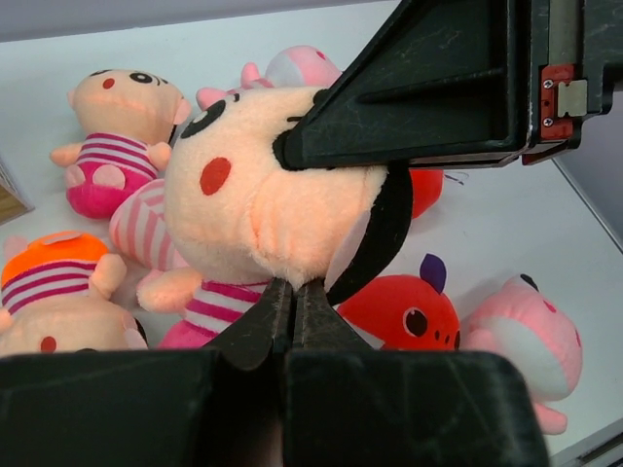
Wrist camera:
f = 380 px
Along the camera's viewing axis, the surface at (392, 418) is 3.0 centimetres out.
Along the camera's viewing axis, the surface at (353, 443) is 2.9 centimetres out.
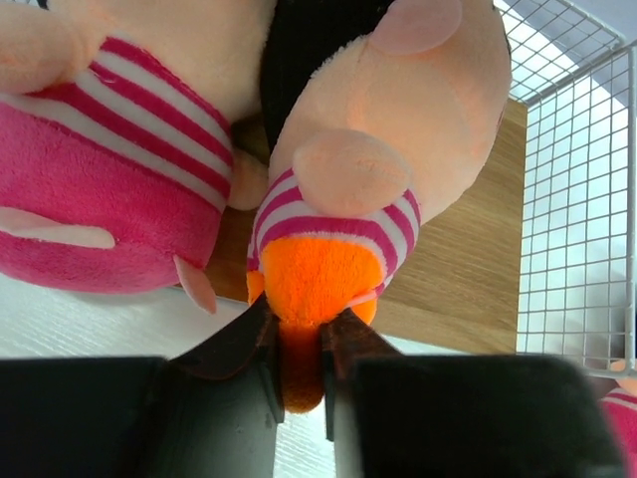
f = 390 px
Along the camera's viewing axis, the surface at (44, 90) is 10.1 centimetres out.
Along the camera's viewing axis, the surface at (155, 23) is 11.2 centimetres out.
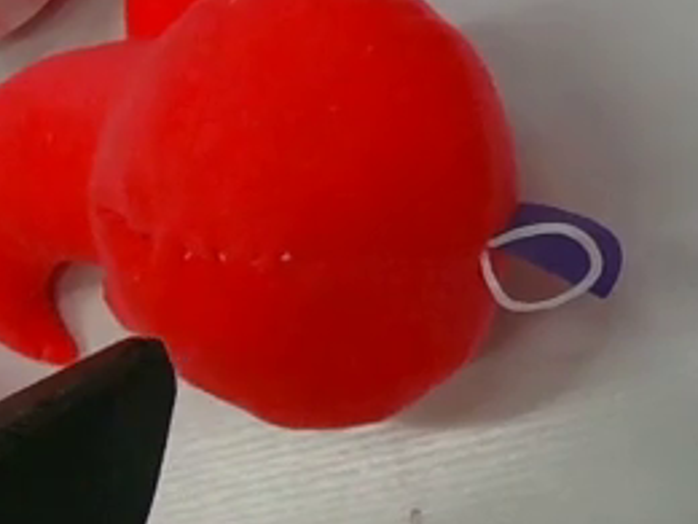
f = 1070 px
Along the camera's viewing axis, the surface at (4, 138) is 32.1 centimetres out.
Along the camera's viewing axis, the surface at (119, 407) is 13.5 centimetres out.
